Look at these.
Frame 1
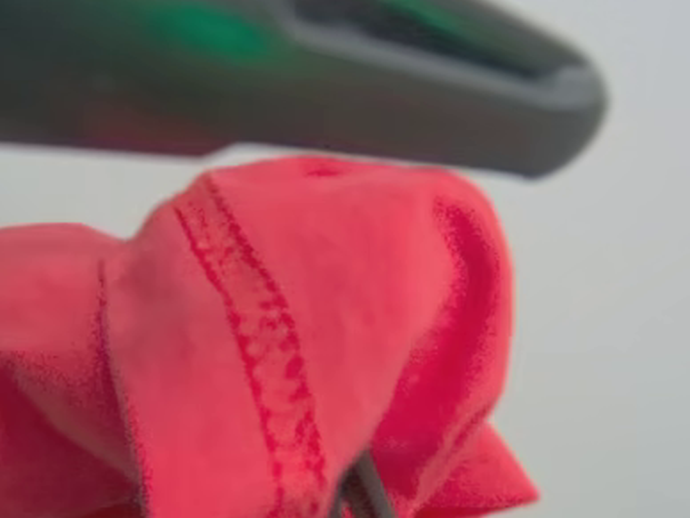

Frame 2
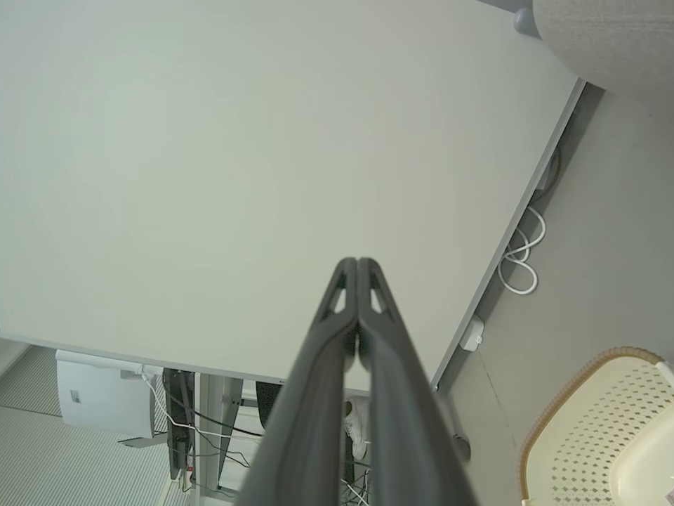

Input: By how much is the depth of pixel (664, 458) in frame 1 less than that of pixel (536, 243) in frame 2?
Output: 16.3 centimeters
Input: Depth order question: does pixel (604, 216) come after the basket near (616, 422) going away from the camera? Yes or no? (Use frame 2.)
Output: yes
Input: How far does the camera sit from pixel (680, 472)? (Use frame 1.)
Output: 59.7 centimeters
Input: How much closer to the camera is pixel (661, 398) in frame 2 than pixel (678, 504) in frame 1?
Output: 20.0 centimeters
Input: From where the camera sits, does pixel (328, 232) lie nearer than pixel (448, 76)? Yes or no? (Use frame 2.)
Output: no
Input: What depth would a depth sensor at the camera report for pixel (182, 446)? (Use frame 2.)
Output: 127.4 centimeters
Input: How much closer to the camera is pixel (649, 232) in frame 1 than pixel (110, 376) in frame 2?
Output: 51.0 centimeters
